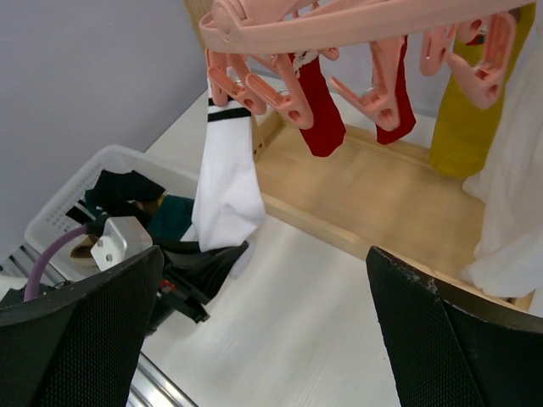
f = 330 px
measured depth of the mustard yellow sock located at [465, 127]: 46.9 centimeters
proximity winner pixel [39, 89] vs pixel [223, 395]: Pixel [223, 395]
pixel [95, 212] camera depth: 71.0 centimeters
